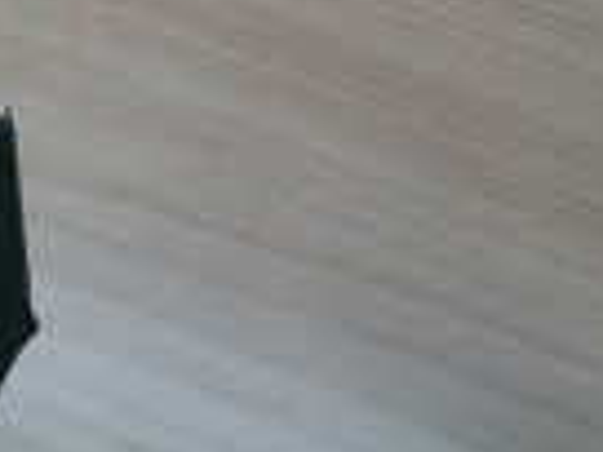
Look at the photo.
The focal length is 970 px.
The distance between the lens and the surface at (414, 374) is 146 millimetres.
The depth of the surface at (396, 11) is 176 millimetres.
distance from the surface at (325, 73) to the surface at (450, 436) is roughly 66 millimetres
The depth of the surface at (450, 436) is 141 millimetres.
The z-distance from the camera to the surface at (321, 104) is 168 millimetres.
